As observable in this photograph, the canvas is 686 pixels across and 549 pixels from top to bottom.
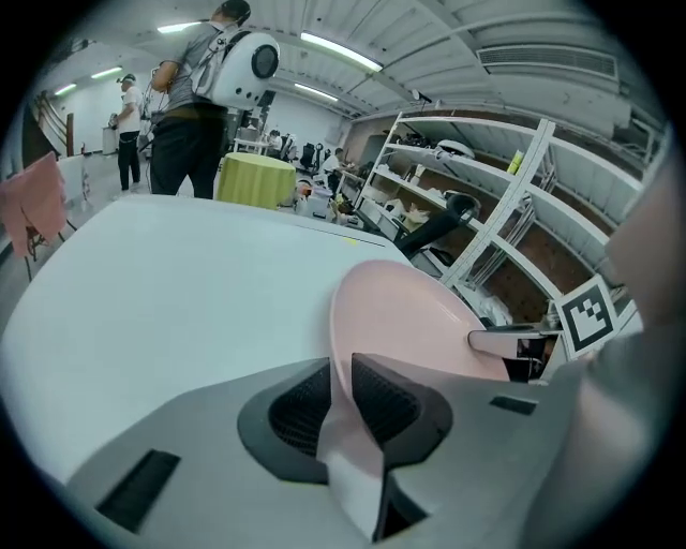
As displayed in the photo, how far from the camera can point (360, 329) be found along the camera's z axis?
143mm

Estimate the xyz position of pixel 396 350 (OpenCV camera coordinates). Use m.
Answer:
(0.052, 0.073, 0.143)

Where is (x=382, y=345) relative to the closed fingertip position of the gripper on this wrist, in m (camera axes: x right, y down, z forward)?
(0.029, 0.014, 0.032)

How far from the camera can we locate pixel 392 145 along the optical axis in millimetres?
1864

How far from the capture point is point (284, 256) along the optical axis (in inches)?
7.98

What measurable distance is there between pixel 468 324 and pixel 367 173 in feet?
12.637

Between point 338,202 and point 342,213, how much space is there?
0.838 ft

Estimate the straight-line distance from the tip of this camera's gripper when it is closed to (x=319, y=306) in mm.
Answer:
67

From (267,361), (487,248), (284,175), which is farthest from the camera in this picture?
(487,248)

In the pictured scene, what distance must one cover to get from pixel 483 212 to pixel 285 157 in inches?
197.72

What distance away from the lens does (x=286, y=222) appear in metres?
0.276

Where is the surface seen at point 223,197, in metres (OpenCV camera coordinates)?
(-0.931, -0.599, 1.034)

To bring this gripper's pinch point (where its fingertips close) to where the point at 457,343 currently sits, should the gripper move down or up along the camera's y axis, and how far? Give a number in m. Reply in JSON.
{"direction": "down", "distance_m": 0.048}

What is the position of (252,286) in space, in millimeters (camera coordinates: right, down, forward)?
(-89, 13, 149)

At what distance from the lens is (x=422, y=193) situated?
1.437m

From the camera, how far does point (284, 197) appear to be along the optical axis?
1.246 m

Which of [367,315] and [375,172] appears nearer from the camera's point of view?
[367,315]

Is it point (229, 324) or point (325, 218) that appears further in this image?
point (325, 218)

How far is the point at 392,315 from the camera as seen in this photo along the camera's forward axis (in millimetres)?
164

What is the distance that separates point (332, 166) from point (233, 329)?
4.088 m

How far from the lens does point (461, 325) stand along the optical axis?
21.5 cm

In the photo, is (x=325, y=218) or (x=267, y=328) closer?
(x=267, y=328)

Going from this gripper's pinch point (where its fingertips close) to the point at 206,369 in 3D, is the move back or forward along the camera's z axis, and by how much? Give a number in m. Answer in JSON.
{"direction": "back", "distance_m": 0.029}

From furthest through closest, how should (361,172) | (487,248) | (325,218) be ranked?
1. (361,172)
2. (325,218)
3. (487,248)

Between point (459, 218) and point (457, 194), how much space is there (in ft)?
0.494

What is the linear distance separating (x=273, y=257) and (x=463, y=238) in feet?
6.700

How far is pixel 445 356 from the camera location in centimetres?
17.9
